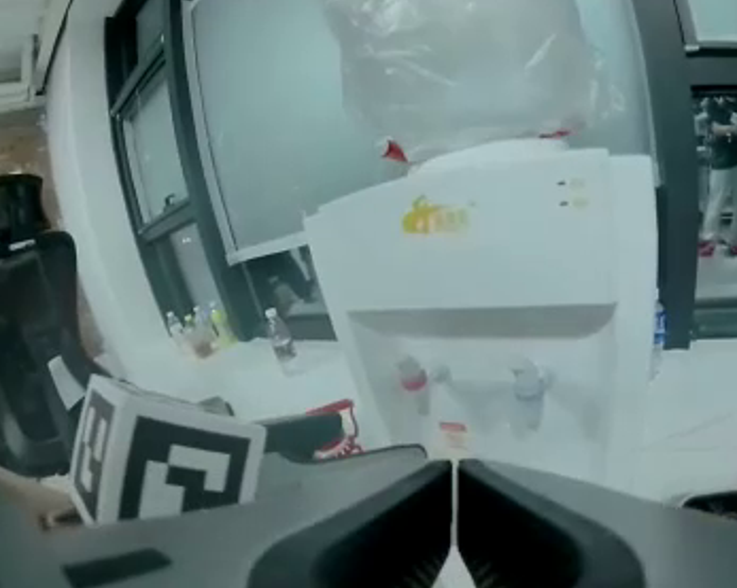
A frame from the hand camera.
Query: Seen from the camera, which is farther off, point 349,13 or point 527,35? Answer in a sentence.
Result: My answer is point 349,13.
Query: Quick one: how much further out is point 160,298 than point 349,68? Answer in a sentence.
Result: My estimate is 1745 mm.
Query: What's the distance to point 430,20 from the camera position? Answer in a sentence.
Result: The depth is 215 mm.
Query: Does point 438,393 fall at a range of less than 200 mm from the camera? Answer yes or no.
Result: No
